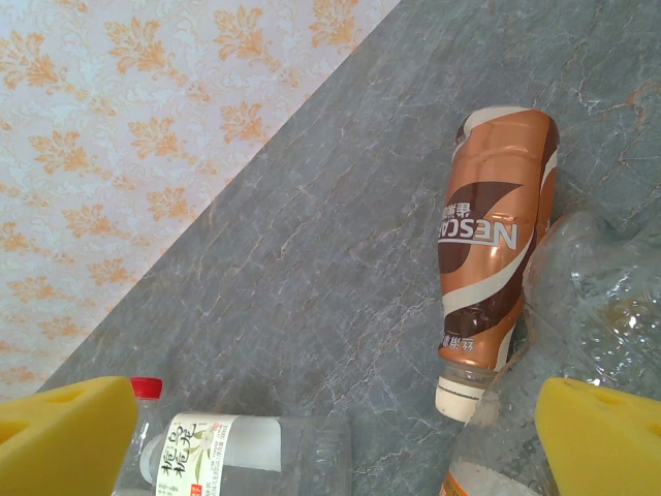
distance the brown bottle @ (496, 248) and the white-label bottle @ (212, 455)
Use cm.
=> Approximately 22.9 centimeters.
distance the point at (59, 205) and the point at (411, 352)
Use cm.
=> Approximately 42.7 centimeters.
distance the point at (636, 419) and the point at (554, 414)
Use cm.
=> Approximately 1.9 centimeters.
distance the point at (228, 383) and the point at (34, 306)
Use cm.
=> Approximately 36.8 centimeters.
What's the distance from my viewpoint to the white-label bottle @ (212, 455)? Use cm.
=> About 27.4 centimeters from the camera.
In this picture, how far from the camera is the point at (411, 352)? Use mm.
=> 264 millimeters or so.
